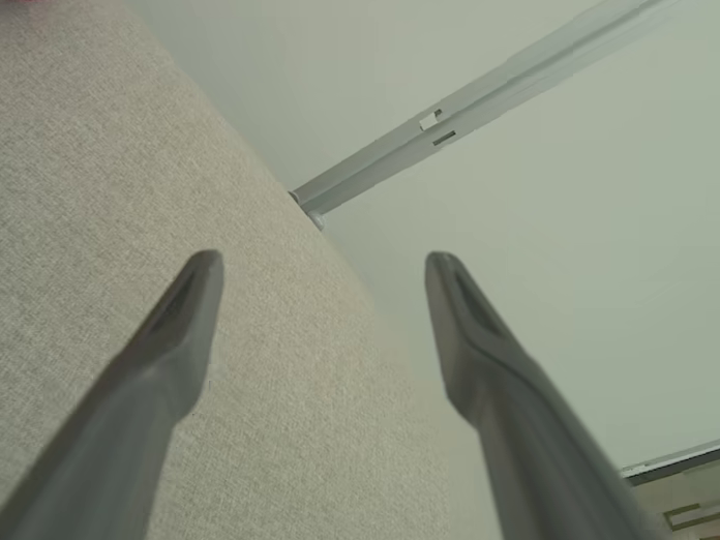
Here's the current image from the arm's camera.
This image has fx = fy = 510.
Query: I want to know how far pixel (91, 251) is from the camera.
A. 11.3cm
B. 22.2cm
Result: B
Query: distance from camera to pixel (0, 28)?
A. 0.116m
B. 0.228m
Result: B
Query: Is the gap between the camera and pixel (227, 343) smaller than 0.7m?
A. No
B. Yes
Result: B
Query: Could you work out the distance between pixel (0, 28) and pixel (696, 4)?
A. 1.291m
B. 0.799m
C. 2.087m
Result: B
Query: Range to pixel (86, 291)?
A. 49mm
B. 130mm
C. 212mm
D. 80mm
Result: C
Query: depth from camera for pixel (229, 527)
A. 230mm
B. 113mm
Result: A
